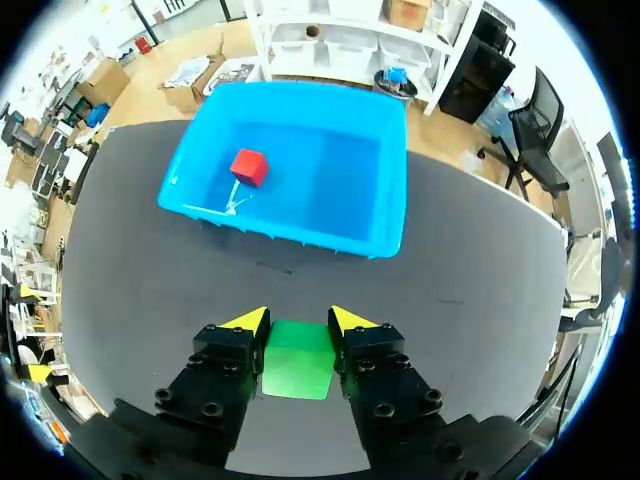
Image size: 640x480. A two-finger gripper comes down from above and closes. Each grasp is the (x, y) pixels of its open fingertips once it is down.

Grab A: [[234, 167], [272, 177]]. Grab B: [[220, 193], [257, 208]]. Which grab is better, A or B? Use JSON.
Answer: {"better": "A", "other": "misses"}

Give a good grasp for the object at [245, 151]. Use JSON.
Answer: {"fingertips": [[222, 180], [285, 163]]}

